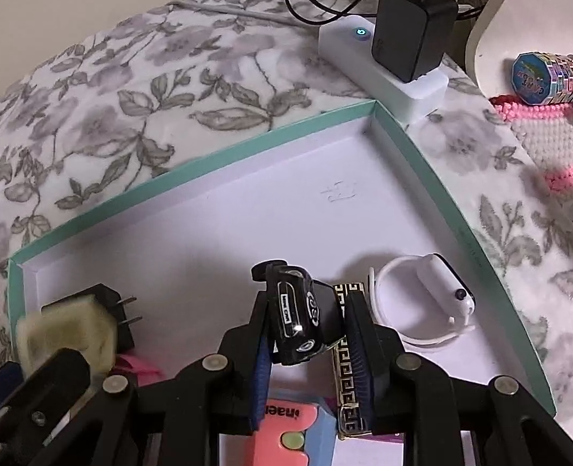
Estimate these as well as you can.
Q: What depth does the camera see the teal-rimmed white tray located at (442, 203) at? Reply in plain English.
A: The teal-rimmed white tray located at (442, 203) sits about 18 centimeters away.
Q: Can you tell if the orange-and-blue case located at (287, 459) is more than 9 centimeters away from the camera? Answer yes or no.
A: yes
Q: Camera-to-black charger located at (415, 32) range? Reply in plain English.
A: Its depth is about 17 centimeters.
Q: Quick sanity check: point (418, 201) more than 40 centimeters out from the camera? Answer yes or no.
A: no
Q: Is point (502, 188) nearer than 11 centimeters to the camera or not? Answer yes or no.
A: no
